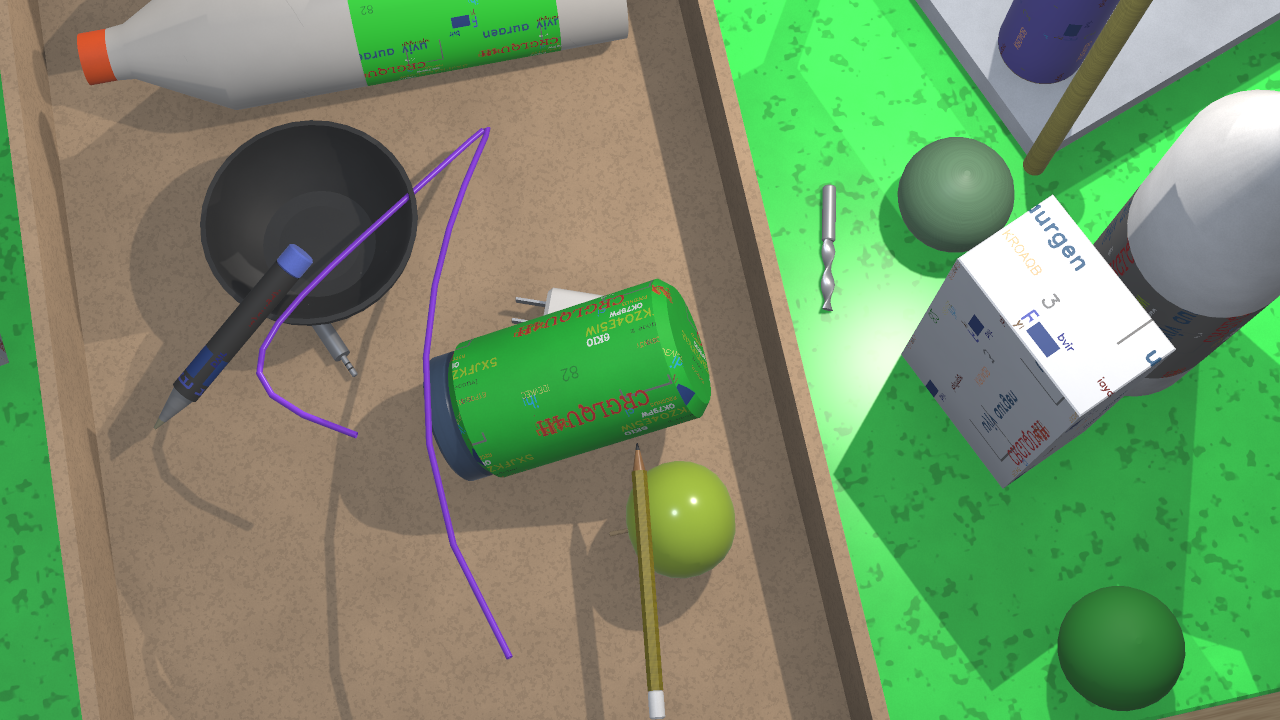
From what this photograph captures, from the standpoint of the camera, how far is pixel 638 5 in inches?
43.05

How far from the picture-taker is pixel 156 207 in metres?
1.051

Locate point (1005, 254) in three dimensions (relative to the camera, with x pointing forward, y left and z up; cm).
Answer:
(87.6, -17.9, 5.2)

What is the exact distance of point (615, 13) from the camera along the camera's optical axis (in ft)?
3.360

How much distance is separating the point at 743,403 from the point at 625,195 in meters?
0.144

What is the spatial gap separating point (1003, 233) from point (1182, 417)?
22.6cm

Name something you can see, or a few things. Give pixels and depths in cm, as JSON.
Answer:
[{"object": "ball", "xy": [1121, 648], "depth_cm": 93.0}, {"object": "pencil", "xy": [647, 588], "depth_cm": 93.5}]

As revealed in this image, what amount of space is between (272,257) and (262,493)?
13.8 centimetres

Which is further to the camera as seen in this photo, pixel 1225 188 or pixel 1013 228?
pixel 1013 228

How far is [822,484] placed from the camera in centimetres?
94.1

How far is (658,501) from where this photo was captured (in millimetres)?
948

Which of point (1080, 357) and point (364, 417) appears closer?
point (1080, 357)

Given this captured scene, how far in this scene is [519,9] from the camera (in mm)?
1010

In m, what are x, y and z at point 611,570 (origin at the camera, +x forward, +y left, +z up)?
(0.998, 0.016, -0.118)

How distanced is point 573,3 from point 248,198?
0.718 feet

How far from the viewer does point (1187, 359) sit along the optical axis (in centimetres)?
96.2

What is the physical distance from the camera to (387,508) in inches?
39.57
